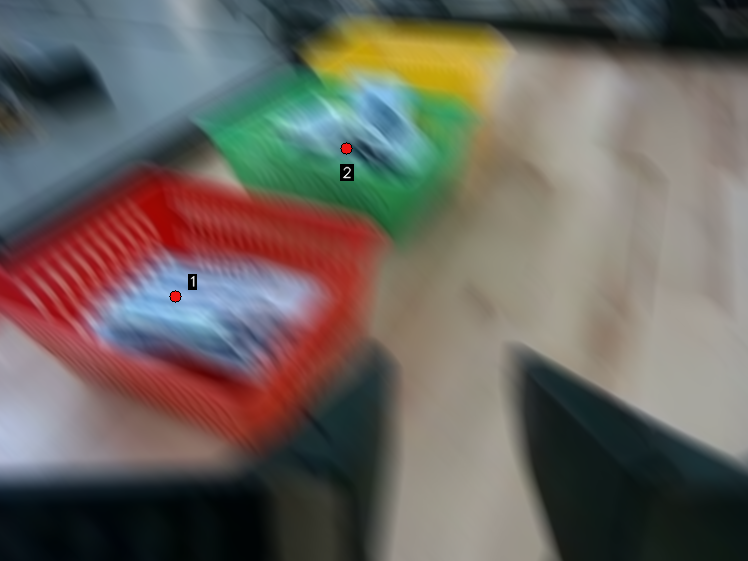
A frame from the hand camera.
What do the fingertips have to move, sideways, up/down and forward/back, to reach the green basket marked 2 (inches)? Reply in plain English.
Looks like 2.0 inches left, 1.1 inches up and 9.2 inches forward.
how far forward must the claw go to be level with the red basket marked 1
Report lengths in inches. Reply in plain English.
Approx. 5.1 inches.
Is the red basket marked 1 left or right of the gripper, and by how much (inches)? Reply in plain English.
4.9 inches left or so.
